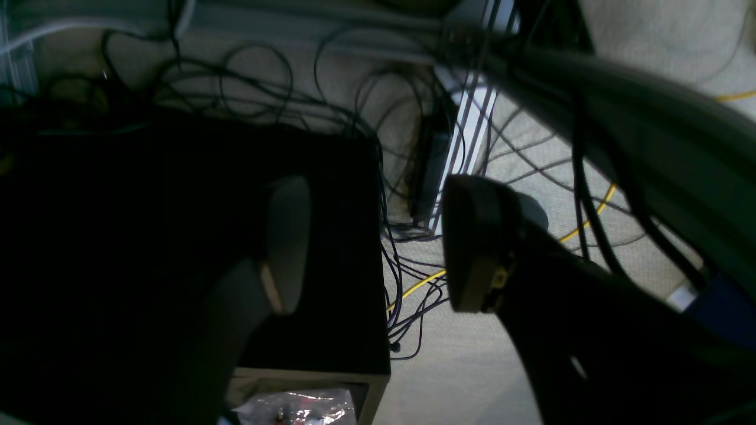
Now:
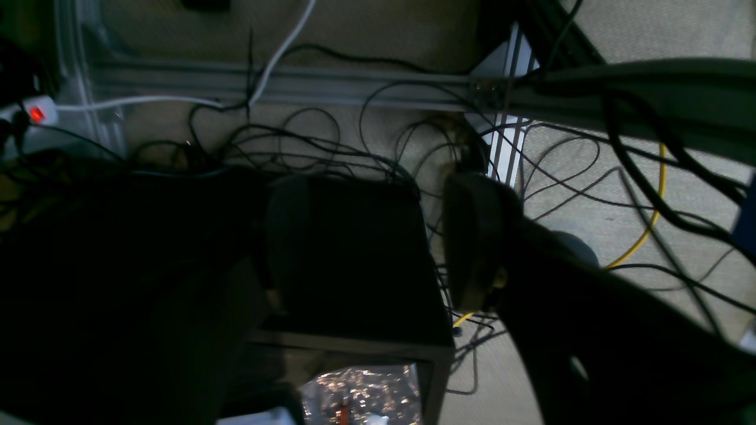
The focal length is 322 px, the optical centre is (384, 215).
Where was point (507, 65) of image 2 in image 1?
[487, 11]
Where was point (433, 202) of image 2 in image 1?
[394, 159]
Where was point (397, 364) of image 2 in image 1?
[333, 387]
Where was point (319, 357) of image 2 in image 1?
[253, 381]
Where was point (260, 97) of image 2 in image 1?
[189, 28]
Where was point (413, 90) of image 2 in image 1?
[377, 33]
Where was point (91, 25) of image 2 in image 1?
out of view
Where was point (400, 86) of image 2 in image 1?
[362, 27]
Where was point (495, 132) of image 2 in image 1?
[464, 93]
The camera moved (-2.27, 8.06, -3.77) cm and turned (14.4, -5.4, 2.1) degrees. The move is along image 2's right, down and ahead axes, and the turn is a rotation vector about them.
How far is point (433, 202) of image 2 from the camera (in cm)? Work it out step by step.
Same point in image 1: (394, 159)
Lens distortion: small
Without the rotation = (394, 159) rotated by (-14.4, 5.4, -2.1) degrees = (424, 240)
Disparity in y = 240 - 202 = 38 px
Pixels from centre = 240 - 215 = 25 px
Depth = (focal length * move down - pixels from centre * move ahead) / disparity = (322 * 8.06 - 25 * (-3.77)) / 38 = (2595.32 - (-94.25)) / 38 = 2689.57 / 38 = 70.8 cm
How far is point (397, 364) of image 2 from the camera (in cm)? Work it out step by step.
Same point in image 1: (333, 387)
Lens distortion: small
Without the rotation = (333, 387) rotated by (-14.4, 5.4, -2.1) degrees = (366, 509)
Disparity in y = 509 - 364 = 145 px
Pixels from centre = 509 - 215 = 294 px
Depth = (focal length * move down - pixels from centre * move ahead) / disparity = (322 * 8.06 - 294 * (-3.77)) / 145 = (2595.32 - (-1108.38)) / 145 = 3703.7 / 145 = 25.5 cm
